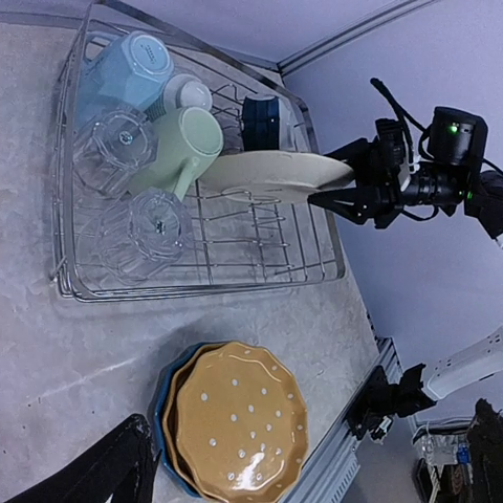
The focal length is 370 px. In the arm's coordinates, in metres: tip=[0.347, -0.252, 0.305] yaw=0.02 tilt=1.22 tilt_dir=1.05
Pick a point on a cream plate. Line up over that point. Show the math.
Cream plate: at (242, 432)
Going straight down, the gripper lands at: (35, 405)
Gap right in the picture ≈ 0.222 m
Gap up in the picture ≈ 0.000 m
Picture right, in the arm's axes = (cos(yaw), sin(yaw)) = (cos(0.02), sin(0.02)) = (1.000, 0.020)
Picture up, in the arm's axes = (-sin(yaw), cos(yaw)) = (-0.020, 1.000)
Move = gap right · picture right + gap up · picture up = 0.222 · (1.000, 0.020) + 0.000 · (-0.020, 1.000) = (0.222, 0.004) m
New position = tip + move = (0.347, -0.252) + (0.222, 0.004) = (0.569, -0.248) m
Distance to move = √(0.222² + 0.004²) = 0.222 m
Already lined up (within 0.02 m)? 0.222 ≥ 0.02, so no
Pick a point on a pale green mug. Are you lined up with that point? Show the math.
Pale green mug: at (189, 131)
Going straight down, the gripper lands at: (35, 405)
Gap right in the picture ≈ 0.042 m
Gap up in the picture ≈ 0.255 m
Picture right, in the arm's axes = (cos(yaw), sin(yaw)) = (cos(0.02), sin(0.02)) = (1.000, 0.020)
Picture up, in the arm's axes = (-sin(yaw), cos(yaw)) = (-0.020, 1.000)
Move = gap right · picture right + gap up · picture up = 0.042 · (1.000, 0.020) + 0.255 · (-0.020, 1.000) = (0.037, 0.256) m
New position = tip + move = (0.347, -0.252) + (0.037, 0.256) = (0.384, 0.004) m
Distance to move = √(0.037² + 0.256²) = 0.259 m
Lined up (within 0.02 m)? 0.259 ≥ 0.02, so no
